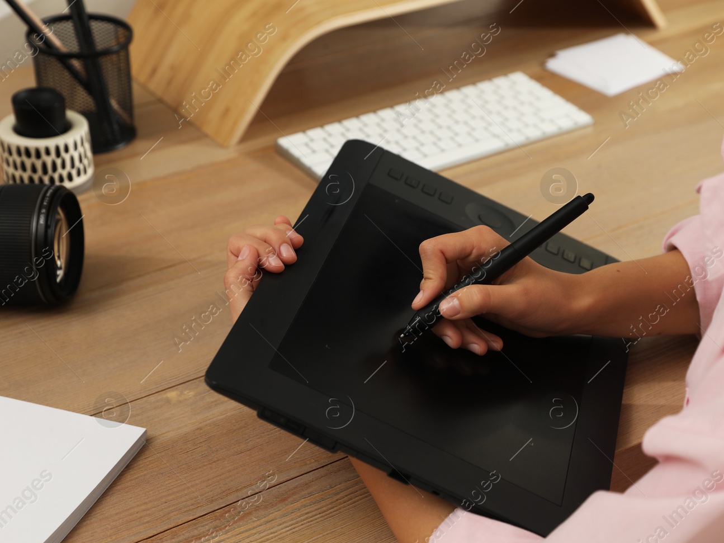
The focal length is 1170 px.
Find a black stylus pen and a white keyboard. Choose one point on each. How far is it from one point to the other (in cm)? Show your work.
Black stylus pen: at (498, 264), depth ≈ 70.3 cm
White keyboard: at (445, 126), depth ≈ 94.9 cm
Offset in the image plane ≈ 12.4 cm
Depth offset = 94.9 − 70.3 = 24.6 cm
Distance = √(offset in the image plane² + depth offset²) = √(12.4² + 24.6²) = 27.5 cm
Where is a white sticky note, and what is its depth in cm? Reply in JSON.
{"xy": [613, 64], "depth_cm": 107.0}
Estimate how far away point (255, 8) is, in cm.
94.5
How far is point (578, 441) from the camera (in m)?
0.689
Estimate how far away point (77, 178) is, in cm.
84.3
